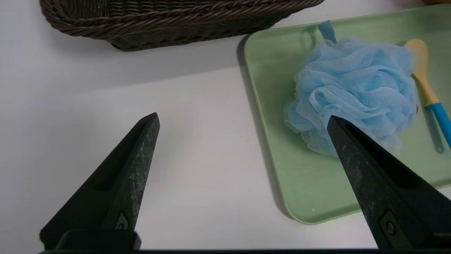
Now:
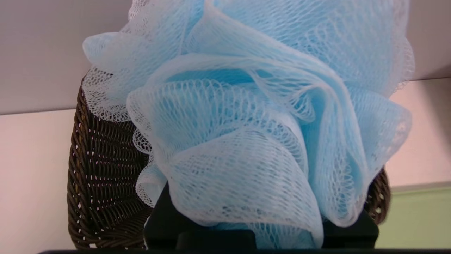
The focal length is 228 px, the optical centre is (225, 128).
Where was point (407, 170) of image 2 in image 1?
[352, 10]
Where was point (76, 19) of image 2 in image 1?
out of view
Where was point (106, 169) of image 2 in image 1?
out of view
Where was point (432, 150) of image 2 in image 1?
out of view
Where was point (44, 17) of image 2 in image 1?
out of view
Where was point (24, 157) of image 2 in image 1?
out of view
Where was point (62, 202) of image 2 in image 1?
[29, 53]
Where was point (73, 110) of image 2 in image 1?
out of view
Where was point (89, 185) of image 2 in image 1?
out of view
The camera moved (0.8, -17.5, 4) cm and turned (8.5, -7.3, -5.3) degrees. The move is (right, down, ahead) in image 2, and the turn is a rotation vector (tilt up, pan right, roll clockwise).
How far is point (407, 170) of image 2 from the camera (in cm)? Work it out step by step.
In image 1: (352, 10)
Lens distortion: small
Without the rotation = (352, 10) rotated by (-8.5, 7.3, 5.3) degrees = (393, 56)
Shift in y = 56 - 170 = -114 px
Pixels from centre = 56 - 128 = -72 px
Depth = (focal length * move down - pixels from centre * move ahead) / shift = (228 * (-17.5) - (-72) * 4) / (-114) = (-3990 - (-288)) / (-114) = -3702 / (-114) = 32.5 cm
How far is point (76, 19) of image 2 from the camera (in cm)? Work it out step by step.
In image 1: out of view, so can't triangulate
Depth ~ 20.9 cm
